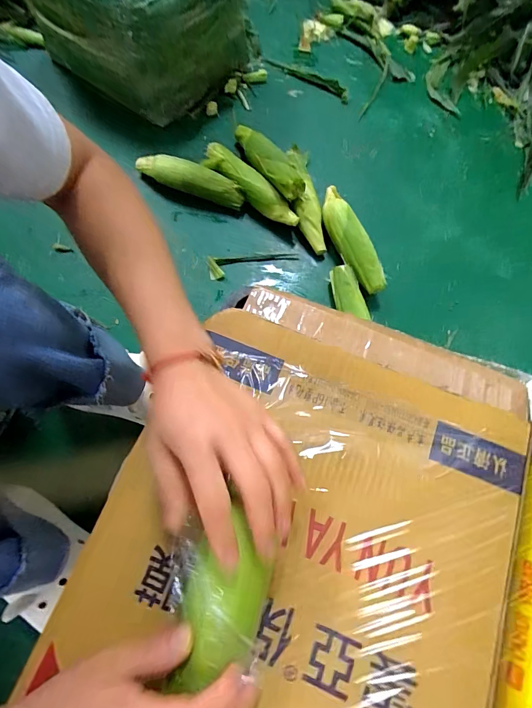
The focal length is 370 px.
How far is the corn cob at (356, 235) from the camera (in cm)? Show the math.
Edges: (326, 189), (384, 288)
Actual size: about 21.8 cm
Apparent size = sqrt((384 - 326)^2 + (288 - 189)^2) = 115 px
Distance = focal length * actual size / apparent size = 370 * 21.8 / 115 = 70.1 cm
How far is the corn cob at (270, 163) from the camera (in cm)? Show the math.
Edges: (236, 127), (303, 193)
Actual size: about 19.1 cm
Apparent size = sqrt((303 - 236)^2 + (193 - 127)^2) = 94 px
Distance = focal length * actual size / apparent size = 370 * 19.1 / 94 = 75.2 cm
